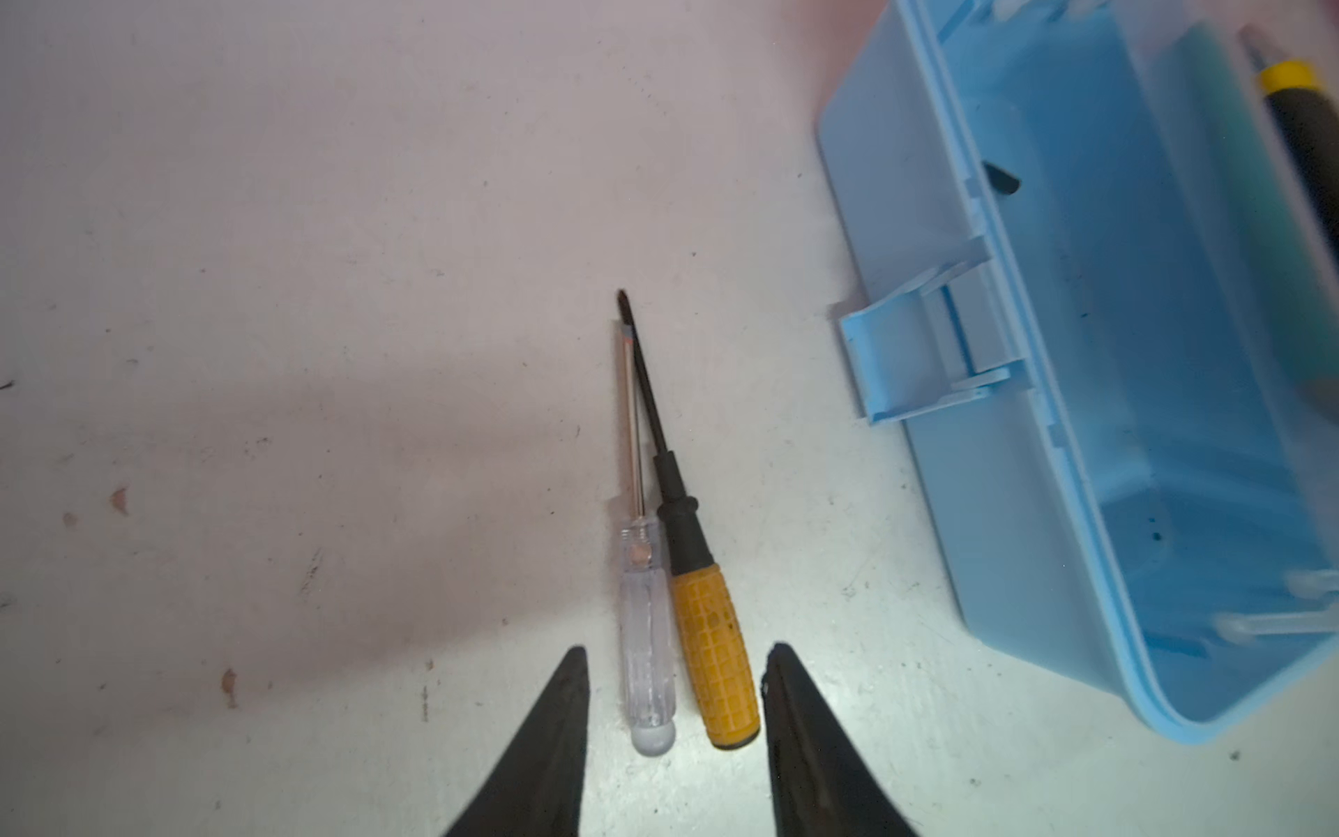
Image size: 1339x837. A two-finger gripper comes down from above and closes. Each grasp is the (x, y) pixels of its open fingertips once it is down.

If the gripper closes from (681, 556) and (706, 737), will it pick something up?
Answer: No

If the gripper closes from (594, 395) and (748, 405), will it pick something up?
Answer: No

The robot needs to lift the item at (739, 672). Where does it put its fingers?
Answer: [[612, 649], [768, 641]]

